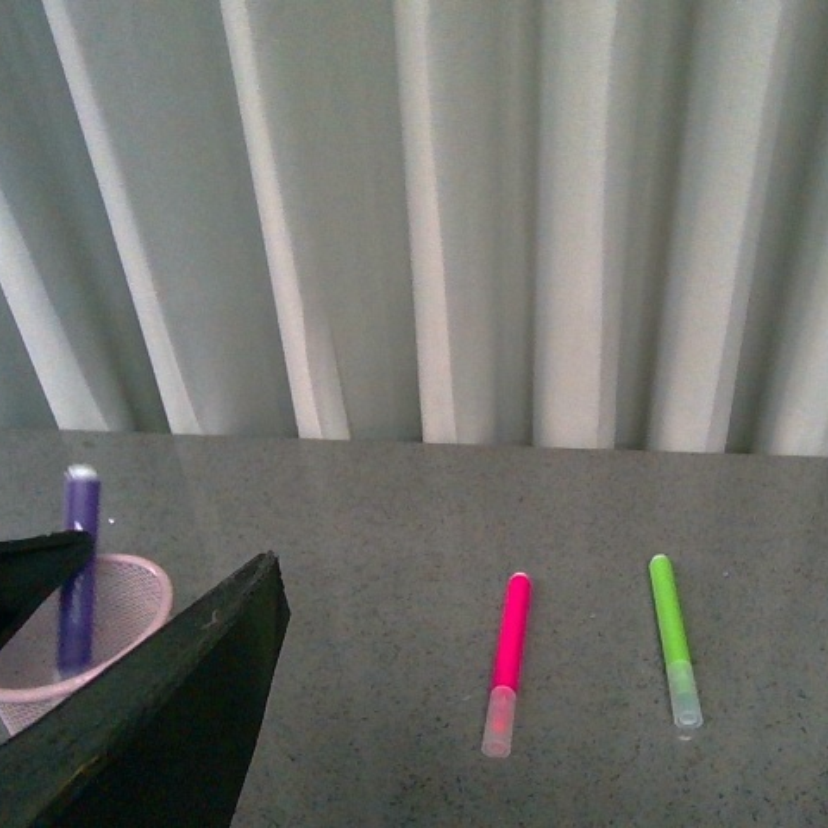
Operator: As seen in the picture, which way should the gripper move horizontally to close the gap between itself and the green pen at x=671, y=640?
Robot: Right.
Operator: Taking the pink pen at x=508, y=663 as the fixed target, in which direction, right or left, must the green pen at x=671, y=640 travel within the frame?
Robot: Left.
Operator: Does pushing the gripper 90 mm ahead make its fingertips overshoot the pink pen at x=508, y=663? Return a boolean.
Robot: False
